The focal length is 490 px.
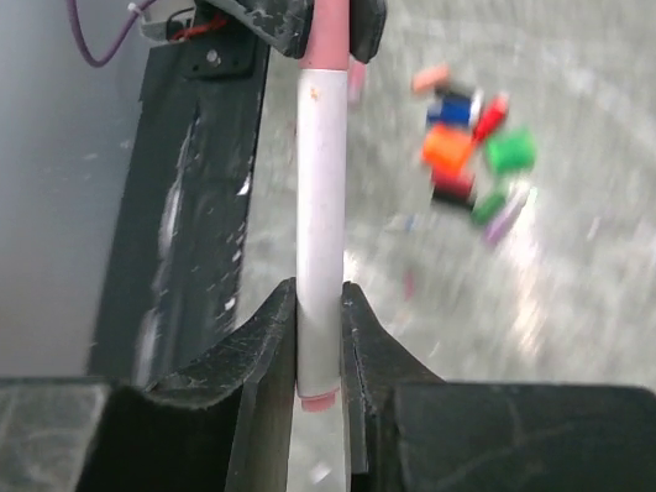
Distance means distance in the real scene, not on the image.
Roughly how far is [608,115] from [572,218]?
0.088 metres

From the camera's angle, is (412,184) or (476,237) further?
(412,184)

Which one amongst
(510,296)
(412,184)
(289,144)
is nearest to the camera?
(510,296)

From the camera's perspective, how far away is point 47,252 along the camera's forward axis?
41.9 centimetres

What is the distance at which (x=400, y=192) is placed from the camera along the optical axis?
1.204 feet

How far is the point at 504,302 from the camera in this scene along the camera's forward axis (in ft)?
1.060

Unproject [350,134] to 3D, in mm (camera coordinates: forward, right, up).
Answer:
(394, 18, 91)

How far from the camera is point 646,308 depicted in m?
0.302

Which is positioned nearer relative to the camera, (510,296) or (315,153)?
(315,153)

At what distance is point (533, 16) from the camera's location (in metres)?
0.393

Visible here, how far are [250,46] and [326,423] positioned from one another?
0.329m

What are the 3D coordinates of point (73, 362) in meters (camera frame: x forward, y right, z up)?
(0.377, -0.196, -0.090)

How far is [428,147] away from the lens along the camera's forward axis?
36.1 centimetres

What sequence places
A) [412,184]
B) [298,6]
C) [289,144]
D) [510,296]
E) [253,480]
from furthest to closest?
[289,144] → [412,184] → [510,296] → [298,6] → [253,480]

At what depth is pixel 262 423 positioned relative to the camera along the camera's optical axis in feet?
0.255

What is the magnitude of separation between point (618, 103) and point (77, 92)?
19.00 inches

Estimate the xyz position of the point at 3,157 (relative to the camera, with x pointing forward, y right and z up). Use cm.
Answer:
(47.2, -31.6, 8.6)

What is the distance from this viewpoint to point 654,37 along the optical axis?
0.362m

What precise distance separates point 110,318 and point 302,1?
339 mm

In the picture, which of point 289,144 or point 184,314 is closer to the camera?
point 184,314

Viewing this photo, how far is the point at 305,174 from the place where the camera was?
0.127 meters

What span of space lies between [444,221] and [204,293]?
0.616ft

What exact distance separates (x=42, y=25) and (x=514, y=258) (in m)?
0.543
